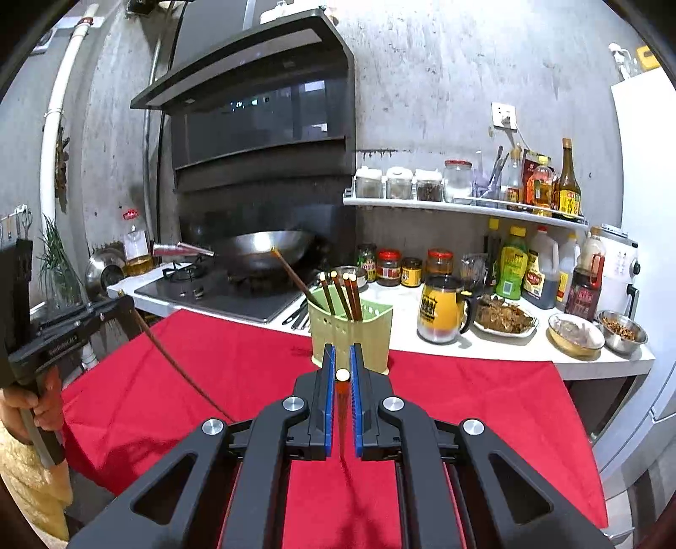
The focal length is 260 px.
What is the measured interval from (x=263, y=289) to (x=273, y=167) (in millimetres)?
461

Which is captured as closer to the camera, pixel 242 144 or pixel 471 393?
pixel 471 393

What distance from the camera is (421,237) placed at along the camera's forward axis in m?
0.85

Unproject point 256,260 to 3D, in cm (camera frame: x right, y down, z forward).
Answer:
(-23.2, -7.8, 68.8)

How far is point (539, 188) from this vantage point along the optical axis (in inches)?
22.52

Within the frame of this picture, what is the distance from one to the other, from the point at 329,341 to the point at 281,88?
2.911 feet

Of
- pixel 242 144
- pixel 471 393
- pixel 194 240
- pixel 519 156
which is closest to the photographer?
pixel 471 393

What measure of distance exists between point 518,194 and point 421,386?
2.061 feet

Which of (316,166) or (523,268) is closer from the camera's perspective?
(523,268)

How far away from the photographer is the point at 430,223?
82.2cm

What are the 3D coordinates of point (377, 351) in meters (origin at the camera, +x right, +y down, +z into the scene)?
(0.060, 0.102, 0.413)

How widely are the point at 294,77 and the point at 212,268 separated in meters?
0.84

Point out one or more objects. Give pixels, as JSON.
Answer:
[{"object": "pale gold cap", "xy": [343, 374]}]

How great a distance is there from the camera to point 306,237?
0.90 meters

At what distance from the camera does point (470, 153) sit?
69.2 cm

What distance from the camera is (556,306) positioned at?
0.65 m

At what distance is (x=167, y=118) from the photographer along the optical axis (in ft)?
3.15

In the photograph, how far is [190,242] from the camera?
1.17m
